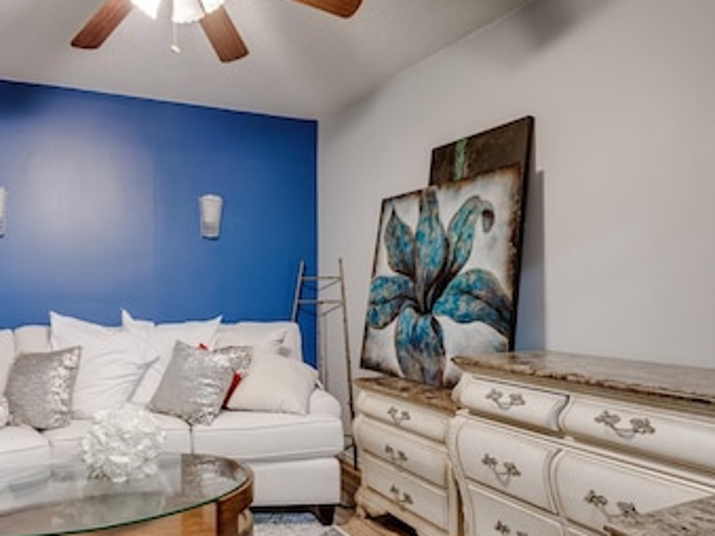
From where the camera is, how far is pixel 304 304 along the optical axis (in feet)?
14.1

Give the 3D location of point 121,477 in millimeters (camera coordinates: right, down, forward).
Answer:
(-876, 777, 1953)

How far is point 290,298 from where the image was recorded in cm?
422

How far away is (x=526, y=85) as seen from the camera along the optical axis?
2.83m

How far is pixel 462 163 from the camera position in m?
3.05

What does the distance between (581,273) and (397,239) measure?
41.6 inches

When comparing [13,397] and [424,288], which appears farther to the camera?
[424,288]

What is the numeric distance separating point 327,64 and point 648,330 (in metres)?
2.13

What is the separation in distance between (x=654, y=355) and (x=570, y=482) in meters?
0.68

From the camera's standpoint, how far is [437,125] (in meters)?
3.28

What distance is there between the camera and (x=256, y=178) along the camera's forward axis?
4.11 metres

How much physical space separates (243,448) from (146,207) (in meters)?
1.80

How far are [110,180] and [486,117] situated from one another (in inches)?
89.5

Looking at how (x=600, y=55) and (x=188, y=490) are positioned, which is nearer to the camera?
(x=188, y=490)

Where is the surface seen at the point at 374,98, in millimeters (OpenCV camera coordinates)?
(71, -1092, 3797)

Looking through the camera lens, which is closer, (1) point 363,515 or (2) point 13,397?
(2) point 13,397

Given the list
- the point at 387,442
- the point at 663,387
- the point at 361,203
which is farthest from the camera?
the point at 361,203

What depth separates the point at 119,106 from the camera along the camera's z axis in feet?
11.6

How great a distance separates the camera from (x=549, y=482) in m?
1.97

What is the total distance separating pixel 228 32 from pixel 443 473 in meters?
1.97

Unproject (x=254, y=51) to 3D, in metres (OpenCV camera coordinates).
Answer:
(-0.58, -1.17, 3.07)

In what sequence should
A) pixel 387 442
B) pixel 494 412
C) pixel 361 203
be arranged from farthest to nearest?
pixel 361 203
pixel 387 442
pixel 494 412

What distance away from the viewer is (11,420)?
8.15ft
